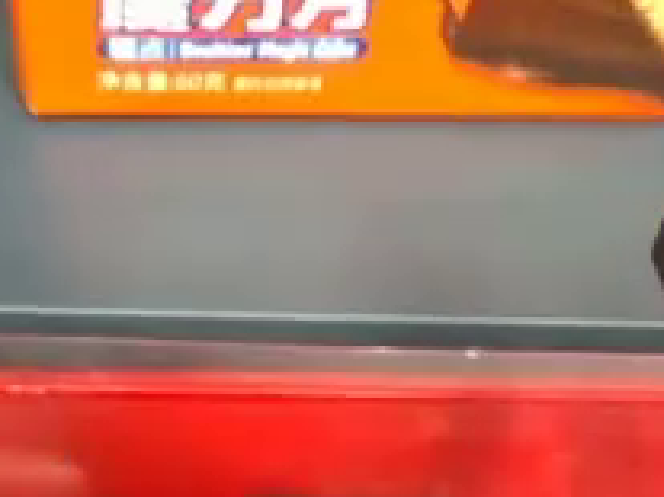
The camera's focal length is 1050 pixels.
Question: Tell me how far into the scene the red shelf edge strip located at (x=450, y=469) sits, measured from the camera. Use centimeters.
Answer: 19.1

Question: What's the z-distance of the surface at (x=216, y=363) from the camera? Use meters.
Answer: 0.175

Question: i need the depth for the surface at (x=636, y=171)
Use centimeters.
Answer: 21.5

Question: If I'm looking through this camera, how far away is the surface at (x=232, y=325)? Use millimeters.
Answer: 182

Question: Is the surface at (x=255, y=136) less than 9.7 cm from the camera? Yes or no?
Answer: no

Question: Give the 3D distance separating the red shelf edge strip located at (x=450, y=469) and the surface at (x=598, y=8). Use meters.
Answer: 0.088

